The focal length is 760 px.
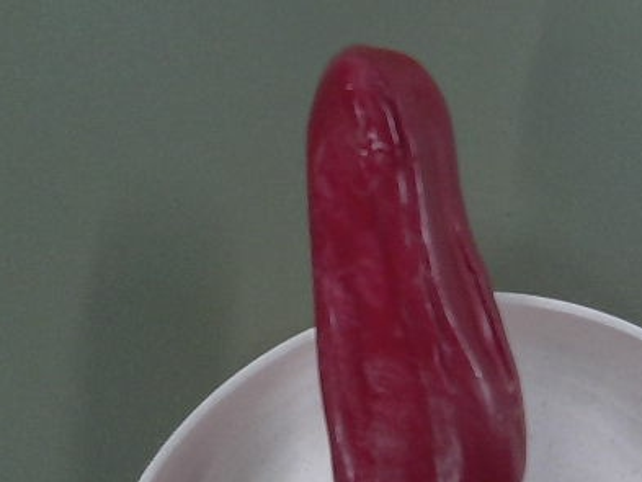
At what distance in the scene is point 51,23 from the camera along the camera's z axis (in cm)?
23.3

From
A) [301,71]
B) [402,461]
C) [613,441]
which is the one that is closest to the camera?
[402,461]

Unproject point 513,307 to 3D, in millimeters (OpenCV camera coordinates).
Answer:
(50, 17, 194)

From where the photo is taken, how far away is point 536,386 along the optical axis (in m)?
0.210

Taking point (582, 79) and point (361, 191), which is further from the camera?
point (582, 79)

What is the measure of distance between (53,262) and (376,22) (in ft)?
0.392

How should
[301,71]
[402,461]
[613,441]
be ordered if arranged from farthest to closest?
[301,71]
[613,441]
[402,461]

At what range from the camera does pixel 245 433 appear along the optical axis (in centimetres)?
20.2

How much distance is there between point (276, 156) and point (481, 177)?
61 mm

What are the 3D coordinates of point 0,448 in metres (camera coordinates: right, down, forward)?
(-0.093, 0.060, 0.221)

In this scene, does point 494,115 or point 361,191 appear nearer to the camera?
point 361,191

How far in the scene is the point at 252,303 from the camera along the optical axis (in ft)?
0.730

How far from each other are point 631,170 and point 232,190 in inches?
4.67

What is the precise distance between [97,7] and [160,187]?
5.8 cm

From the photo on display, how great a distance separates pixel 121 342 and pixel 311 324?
0.182 feet

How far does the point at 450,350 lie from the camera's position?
15.4 centimetres

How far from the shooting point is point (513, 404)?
0.511 ft

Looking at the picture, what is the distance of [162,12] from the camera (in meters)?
0.233

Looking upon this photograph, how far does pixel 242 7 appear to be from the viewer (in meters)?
0.232

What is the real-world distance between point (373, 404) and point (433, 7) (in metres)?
0.131

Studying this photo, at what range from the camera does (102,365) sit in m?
0.222

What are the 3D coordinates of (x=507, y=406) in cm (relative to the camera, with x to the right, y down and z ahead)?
(3.9, 3.4, 15.4)

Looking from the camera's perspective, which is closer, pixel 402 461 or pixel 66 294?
pixel 402 461
